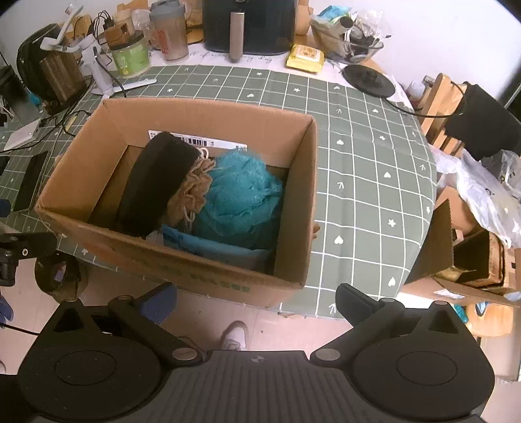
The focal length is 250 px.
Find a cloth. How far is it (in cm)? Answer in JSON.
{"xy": [241, 210], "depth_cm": 25.8}
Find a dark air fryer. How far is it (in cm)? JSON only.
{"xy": [268, 19], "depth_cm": 43.8}
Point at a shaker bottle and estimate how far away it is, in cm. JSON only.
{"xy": [174, 46], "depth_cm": 47.7}
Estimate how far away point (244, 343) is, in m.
0.906
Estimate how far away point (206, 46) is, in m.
0.549
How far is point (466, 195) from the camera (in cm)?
43.9
